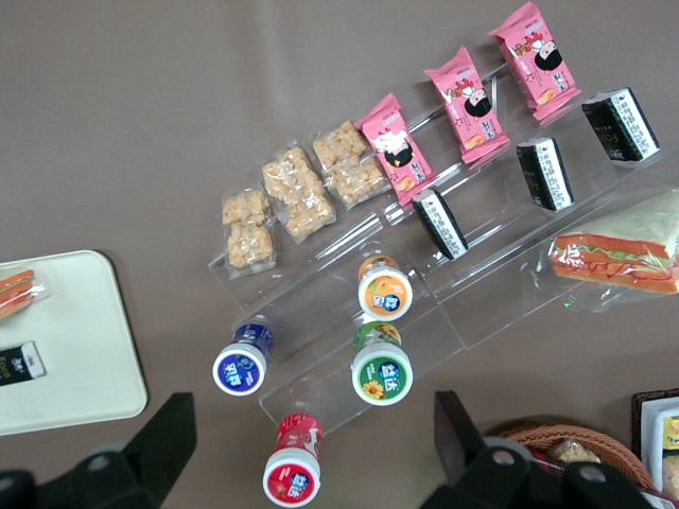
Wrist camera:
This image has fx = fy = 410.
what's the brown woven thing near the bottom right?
a wicker basket
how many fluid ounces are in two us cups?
two us cups is 16 fluid ounces.
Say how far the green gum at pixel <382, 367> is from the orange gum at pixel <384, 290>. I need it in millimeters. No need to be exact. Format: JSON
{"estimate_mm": 82}
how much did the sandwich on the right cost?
can't tell from the photo
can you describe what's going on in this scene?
a bunch of packaged snacks and small round containers are set out on and around a clear plastic organizer on a grey surface. there's a white tray with a couple of items on the left and a woven basket at the bottom right. dark gripper fingers poke in from the bottom edge.
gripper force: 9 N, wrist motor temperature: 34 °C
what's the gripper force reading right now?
9 N
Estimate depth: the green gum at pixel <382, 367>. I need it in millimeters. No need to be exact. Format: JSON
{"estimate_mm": 369}
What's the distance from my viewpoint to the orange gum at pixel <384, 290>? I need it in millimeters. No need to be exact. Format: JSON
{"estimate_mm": 418}
